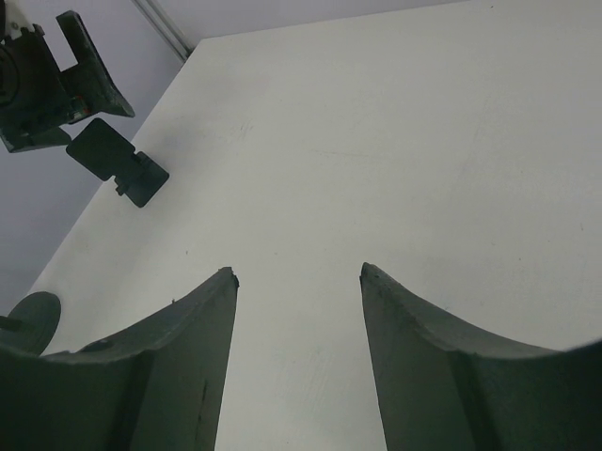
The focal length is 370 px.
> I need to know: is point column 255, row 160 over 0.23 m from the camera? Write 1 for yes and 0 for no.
1
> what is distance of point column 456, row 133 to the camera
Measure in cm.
~38.1 cm
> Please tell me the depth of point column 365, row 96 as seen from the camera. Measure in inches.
~18.4 in
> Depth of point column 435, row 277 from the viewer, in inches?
~12.6 in
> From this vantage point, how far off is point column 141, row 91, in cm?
~75.7 cm
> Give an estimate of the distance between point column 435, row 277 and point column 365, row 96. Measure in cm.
~26.1 cm
